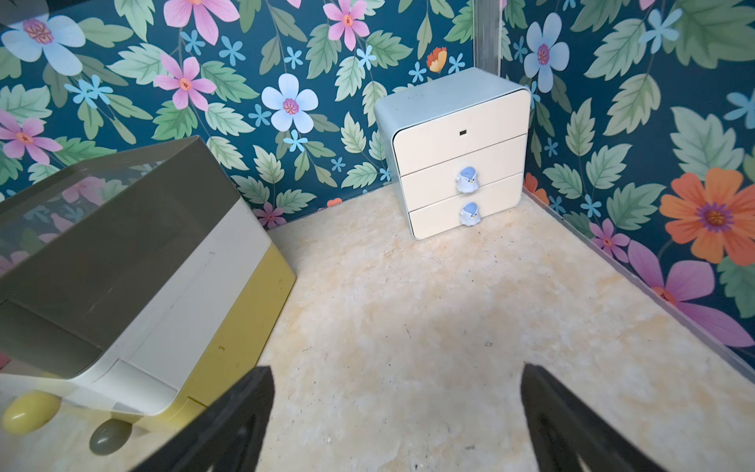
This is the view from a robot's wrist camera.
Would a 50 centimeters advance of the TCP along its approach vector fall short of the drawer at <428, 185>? no
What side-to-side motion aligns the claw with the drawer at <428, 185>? right 4.9 centimeters
